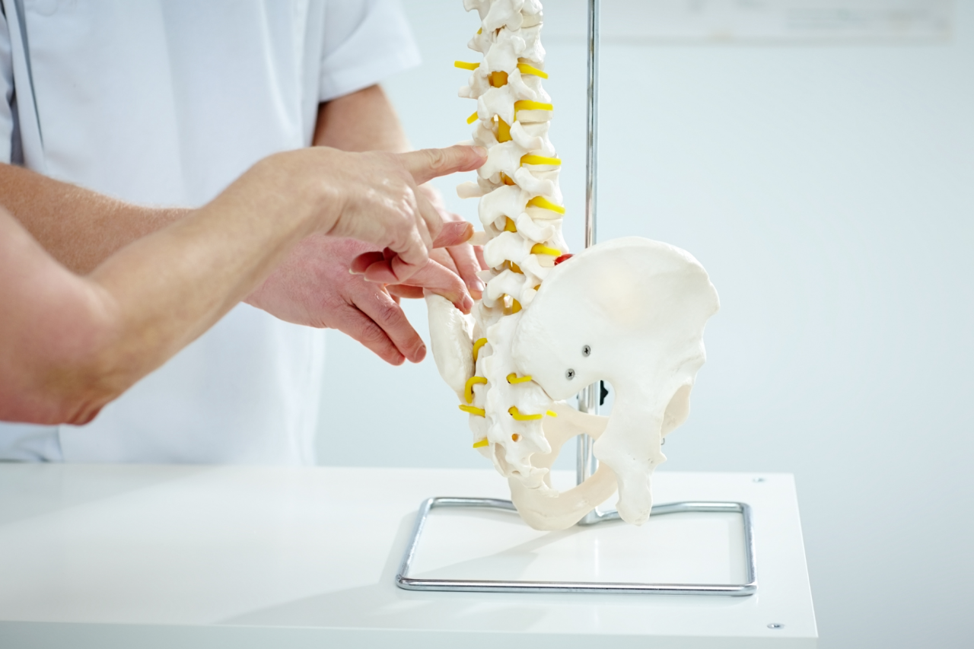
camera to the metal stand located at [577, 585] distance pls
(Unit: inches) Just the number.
44.7
